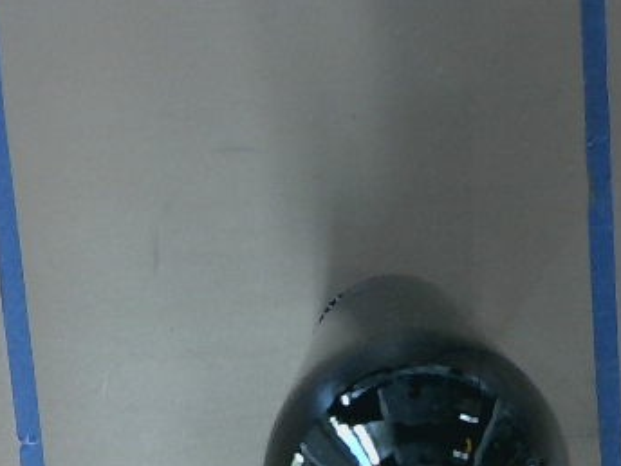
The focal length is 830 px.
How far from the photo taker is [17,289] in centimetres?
34.8

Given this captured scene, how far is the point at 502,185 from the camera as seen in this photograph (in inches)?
13.15

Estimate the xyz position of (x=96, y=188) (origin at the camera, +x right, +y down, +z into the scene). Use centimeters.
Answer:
(-8.6, -1.8, 34.3)

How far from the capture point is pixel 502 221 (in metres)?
0.335

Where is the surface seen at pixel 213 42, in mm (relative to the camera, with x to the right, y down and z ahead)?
(-38, -75, 337)

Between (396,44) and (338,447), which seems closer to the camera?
(338,447)

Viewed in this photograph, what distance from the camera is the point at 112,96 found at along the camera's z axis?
0.340 metres

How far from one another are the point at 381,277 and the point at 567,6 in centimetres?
13.0

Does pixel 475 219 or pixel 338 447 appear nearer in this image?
pixel 338 447

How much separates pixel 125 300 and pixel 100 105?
7.9cm

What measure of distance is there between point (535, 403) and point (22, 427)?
0.232 metres

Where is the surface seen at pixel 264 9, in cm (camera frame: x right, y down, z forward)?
(-1.8, -8.8, 33.5)

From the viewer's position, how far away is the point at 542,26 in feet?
1.079

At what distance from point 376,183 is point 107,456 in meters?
0.159

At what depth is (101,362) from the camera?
1.142 ft

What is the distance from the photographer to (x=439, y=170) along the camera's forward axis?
0.335 m

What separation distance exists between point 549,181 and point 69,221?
7.66 inches

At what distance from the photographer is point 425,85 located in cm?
33.3

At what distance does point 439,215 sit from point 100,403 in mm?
160

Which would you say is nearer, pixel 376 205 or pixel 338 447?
pixel 338 447

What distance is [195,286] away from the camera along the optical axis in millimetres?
344
